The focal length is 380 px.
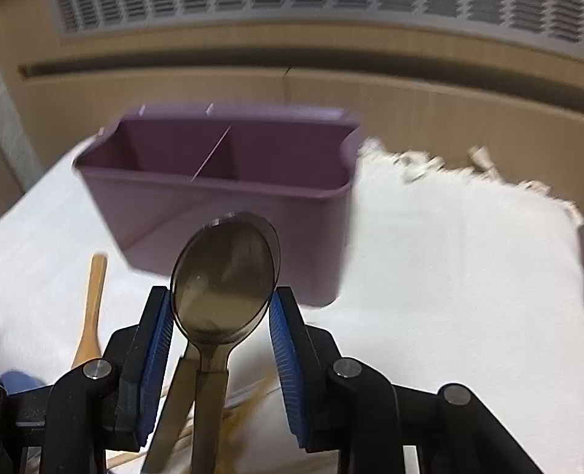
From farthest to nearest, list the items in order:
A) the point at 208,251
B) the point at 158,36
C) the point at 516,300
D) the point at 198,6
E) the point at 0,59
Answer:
the point at 0,59, the point at 158,36, the point at 198,6, the point at 516,300, the point at 208,251

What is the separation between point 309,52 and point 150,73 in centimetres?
19.2

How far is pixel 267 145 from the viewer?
261mm

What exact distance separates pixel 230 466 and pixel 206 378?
11.7 centimetres

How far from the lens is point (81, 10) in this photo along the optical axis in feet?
1.078

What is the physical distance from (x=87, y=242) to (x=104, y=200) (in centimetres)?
10.7

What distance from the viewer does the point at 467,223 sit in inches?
11.84

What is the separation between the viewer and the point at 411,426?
0.072 m

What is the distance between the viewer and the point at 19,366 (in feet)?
0.728

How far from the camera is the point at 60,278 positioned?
0.285 m

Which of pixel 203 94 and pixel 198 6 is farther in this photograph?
pixel 203 94

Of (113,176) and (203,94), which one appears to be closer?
(113,176)

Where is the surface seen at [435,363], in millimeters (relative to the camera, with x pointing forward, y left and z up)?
(225, -96, -83)

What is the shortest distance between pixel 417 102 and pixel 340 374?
0.292m

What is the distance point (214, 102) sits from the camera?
1.243 feet

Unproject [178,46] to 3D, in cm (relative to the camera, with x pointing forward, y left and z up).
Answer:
(33.7, 11.1, 19.5)

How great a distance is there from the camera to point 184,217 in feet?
0.734

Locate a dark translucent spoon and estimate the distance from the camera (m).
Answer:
[225,272], 0.126 m
